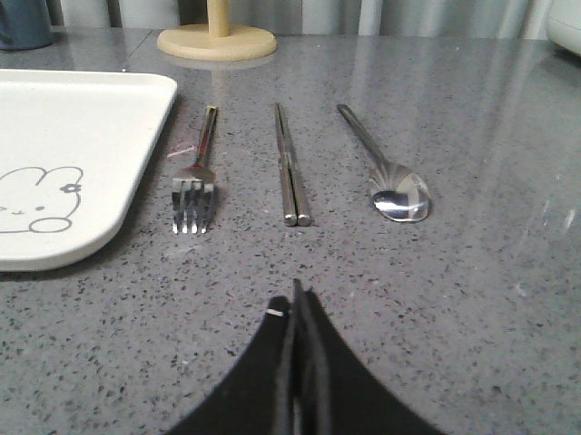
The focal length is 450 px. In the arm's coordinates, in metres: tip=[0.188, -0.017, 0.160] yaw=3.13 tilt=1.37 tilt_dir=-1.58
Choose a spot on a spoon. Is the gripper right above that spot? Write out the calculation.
Spoon: pixel (386, 169)
Spot straight below the gripper: below the picture
Offset right in the picture ≈ 0.060 m
Offset up in the picture ≈ 0.179 m
Picture right, in the arm's axes = (cos(yaw), sin(yaw)) = (cos(3.13), sin(3.13)) = (-1.000, 0.012)
Picture up, in the arm's axes = (-sin(yaw), cos(yaw)) = (-0.012, -1.000)
Move = offset right × picture right + offset up × picture up = 0.060 × (-1.000, 0.012) + 0.179 × (-0.012, -1.000) = (-0.062, -0.178) m
Target = tip + move = (0.188, -0.017) + (-0.062, -0.178) = (0.126, -0.195) m
Length of the move = √((-0.062)² + (-0.178)²) = 0.188 m
Lined up (within 0.02 m)? 0.188 ≥ 0.02, so no
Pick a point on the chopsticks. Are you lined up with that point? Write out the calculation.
Chopsticks: pixel (290, 169)
Spot straight below the gripper: below the picture
Offset right in the picture ≈ -0.002 m
Offset up in the picture ≈ 0.182 m
Picture right, in the arm's axes = (cos(yaw), sin(yaw)) = (cos(3.13), sin(3.13)) = (-1.000, 0.012)
Picture up, in the arm's axes = (-sin(yaw), cos(yaw)) = (-0.012, -1.000)
Move = offset right × picture right + offset up × picture up = -0.002 × (-1.000, 0.012) + 0.182 × (-0.012, -1.000) = (0.000, -0.182) m
Target = tip + move = (0.188, -0.017) + (0.000, -0.182) = (0.188, -0.199) m
Length of the move = √(0.000² + (-0.182)²) = 0.182 m
Lined up (within 0.02 m)? 0.182 ≥ 0.02, so no
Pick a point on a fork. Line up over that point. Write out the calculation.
Fork: pixel (196, 178)
Spot straight below the gripper: below the picture
Offset right in the picture ≈ -0.057 m
Offset up in the picture ≈ 0.146 m
Picture right, in the arm's axes = (cos(yaw), sin(yaw)) = (cos(3.13), sin(3.13)) = (-1.000, 0.012)
Picture up, in the arm's axes = (-sin(yaw), cos(yaw)) = (-0.012, -1.000)
Move = offset right × picture right + offset up × picture up = -0.057 × (-1.000, 0.012) + 0.146 × (-0.012, -1.000) = (0.055, -0.147) m
Target = tip + move = (0.188, -0.017) + (0.055, -0.147) = (0.243, -0.164) m
Length of the move = √(0.055² + (-0.147)²) = 0.157 m
Lined up before the move (within 0.02 m)? 0.157 ≥ 0.02, so no
